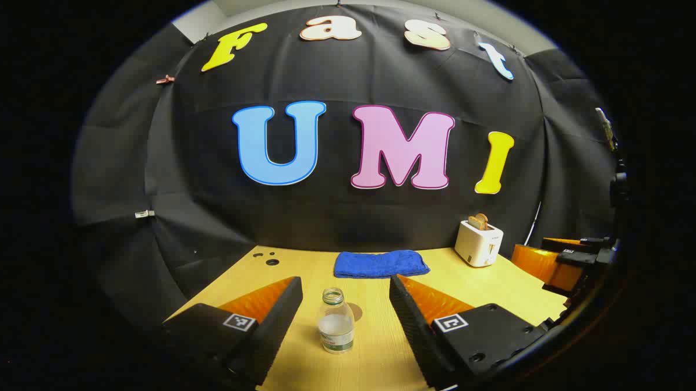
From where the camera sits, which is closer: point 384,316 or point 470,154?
point 384,316

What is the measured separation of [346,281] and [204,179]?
2.363 feet

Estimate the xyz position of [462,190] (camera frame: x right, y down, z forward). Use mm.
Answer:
(458, -22, 643)

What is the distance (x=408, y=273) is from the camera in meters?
0.58

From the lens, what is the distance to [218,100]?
1.691 ft

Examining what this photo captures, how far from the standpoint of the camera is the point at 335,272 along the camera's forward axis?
603 mm

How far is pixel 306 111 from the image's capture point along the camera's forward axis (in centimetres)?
54.3

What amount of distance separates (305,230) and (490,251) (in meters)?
0.75

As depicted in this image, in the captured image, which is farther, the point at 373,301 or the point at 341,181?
the point at 341,181

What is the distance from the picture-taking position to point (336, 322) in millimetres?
225

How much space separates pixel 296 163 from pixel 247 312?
56.8 cm

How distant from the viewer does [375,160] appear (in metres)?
0.60

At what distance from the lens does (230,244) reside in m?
0.70

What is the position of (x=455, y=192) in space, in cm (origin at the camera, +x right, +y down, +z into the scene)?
(42.3, -1.1, 65.0)

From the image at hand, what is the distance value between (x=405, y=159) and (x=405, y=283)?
0.54 m

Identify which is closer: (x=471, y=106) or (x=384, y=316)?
(x=384, y=316)

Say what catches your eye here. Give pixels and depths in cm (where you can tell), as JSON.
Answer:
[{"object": "folded blue towel", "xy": [381, 264], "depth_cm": 63.7}, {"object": "small brownish disc", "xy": [356, 311]}, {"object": "white toaster", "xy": [479, 242], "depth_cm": 55.8}, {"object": "wooden table", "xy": [377, 359]}]

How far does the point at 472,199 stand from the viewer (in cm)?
65.0
